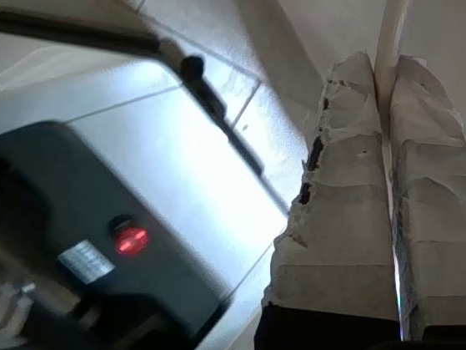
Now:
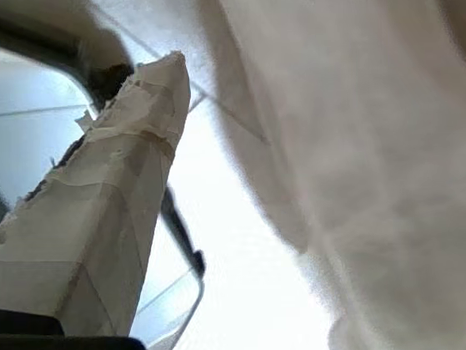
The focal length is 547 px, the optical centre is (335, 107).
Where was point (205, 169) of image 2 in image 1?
[274, 150]
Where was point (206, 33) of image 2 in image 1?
[251, 24]
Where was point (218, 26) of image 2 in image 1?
[260, 15]
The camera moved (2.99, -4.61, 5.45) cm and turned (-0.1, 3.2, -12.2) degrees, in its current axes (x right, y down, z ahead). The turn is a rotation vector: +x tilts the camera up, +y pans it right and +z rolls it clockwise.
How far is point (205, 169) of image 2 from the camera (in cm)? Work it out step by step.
Match in image 1: (274, 150)
Lens distortion: small
With the camera's turn undone = (274, 150) rotated by (0.1, -3.2, 12.2) degrees = (235, 132)
Parallax in y = 132 - 169 = -37 px
Pixels from centre = 132 - 107 = 25 px
Depth = (focal length * move down - pixels from centre * move ahead) / parallax = (547 * (-4.61) - 25 * 5.45) / (-37) = (-2521.67 - 136.25) / (-37) = -2657.92 / (-37) = 71.8 cm
